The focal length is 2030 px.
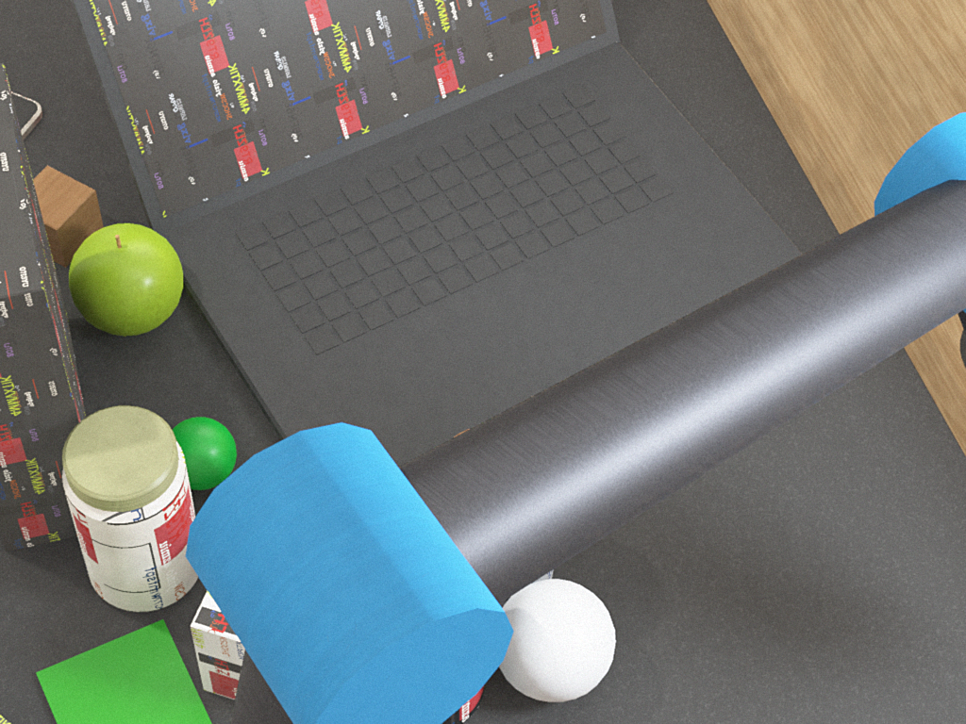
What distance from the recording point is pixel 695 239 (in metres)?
1.306

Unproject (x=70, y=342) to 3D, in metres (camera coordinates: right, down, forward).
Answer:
(-0.250, -0.012, 1.228)

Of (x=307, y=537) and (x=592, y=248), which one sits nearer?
(x=307, y=537)

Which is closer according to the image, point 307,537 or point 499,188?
point 307,537

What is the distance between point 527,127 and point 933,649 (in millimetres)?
444

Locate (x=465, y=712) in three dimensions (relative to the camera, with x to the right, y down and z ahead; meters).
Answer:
(-0.009, 0.190, 1.103)

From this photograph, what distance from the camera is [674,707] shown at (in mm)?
1126

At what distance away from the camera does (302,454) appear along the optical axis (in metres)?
0.549

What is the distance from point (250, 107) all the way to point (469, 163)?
0.488ft

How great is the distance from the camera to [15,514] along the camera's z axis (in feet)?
3.769

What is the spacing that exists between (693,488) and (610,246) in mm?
181

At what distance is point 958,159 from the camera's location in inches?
32.32

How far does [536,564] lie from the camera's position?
0.588 m

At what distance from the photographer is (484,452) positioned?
586mm

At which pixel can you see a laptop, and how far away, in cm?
(417, 197), 132.2 cm

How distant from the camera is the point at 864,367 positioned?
73.4 cm

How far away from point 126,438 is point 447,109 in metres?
0.393

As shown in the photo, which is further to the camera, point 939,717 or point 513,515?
point 939,717
